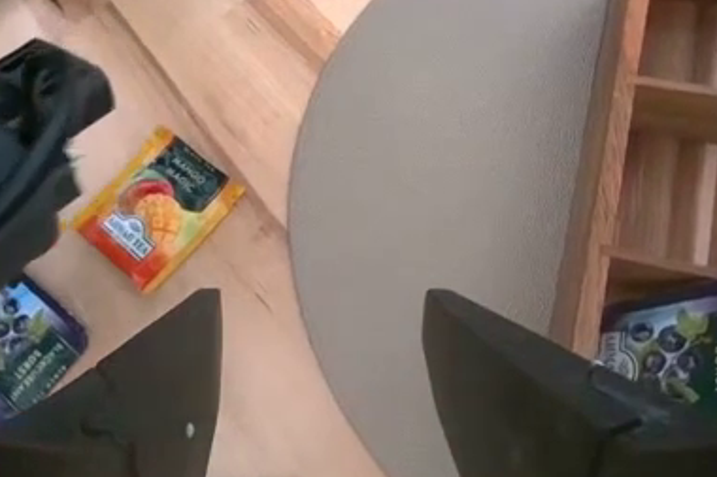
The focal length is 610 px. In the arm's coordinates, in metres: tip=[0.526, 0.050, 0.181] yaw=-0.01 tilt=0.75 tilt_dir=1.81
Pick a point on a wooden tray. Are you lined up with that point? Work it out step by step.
Wooden tray: at (702, 189)
Spot straight below the gripper: (386, 392)
Error right in the picture ≈ 0.146 m
Error up in the picture ≈ 0.084 m
Picture right, in the arm's axes = (cos(yaw), sin(yaw)) = (cos(-0.01), sin(-0.01)) = (1.000, -0.010)
Picture up, in the arm's axes = (-sin(yaw), cos(yaw)) = (0.010, 1.000)
Move = error right · picture right + error up · picture up = 0.146 · (1.000, -0.010) + 0.084 · (0.010, 1.000) = (0.147, 0.083) m
Goal = tip + move = (0.526, 0.050) + (0.147, 0.083) = (0.673, 0.133) m
Length of the move = √(0.147² + 0.083²) = 0.169 m
Lined up (within 0.02 m)? 0.169 ≥ 0.02, so no
